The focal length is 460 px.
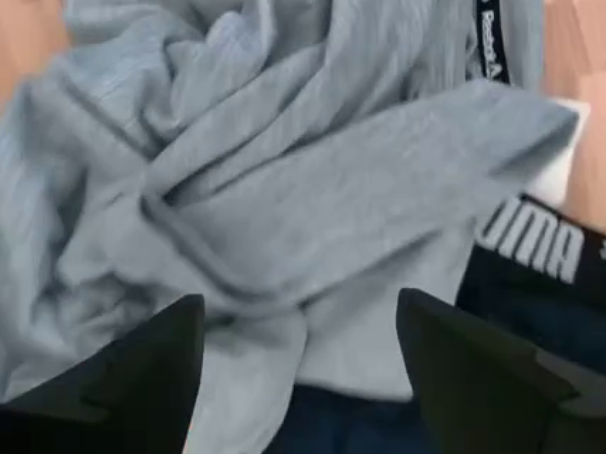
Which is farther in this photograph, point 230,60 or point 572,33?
point 572,33

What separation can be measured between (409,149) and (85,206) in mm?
134

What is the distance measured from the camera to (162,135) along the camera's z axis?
0.18 m

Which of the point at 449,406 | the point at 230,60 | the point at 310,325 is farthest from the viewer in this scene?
the point at 310,325

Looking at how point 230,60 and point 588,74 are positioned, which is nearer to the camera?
point 230,60

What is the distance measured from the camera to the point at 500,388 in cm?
7.1

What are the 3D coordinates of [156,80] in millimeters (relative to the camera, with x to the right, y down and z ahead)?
(-57, -57, 176)

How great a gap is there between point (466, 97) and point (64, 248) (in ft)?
0.57

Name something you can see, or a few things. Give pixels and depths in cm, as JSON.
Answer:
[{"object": "white-lettered waistband", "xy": [602, 302], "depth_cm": 21.2}]

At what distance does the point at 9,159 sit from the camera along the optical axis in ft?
0.60

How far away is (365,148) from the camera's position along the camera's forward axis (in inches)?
7.10

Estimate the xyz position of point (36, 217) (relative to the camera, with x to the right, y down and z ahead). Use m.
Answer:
(-0.110, -0.004, 0.180)

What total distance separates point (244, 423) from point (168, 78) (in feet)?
0.50

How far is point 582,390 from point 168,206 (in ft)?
0.51

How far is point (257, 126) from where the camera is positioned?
174 mm

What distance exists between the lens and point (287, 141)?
6.87 inches

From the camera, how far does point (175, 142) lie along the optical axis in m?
0.18

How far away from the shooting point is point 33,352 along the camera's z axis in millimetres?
189
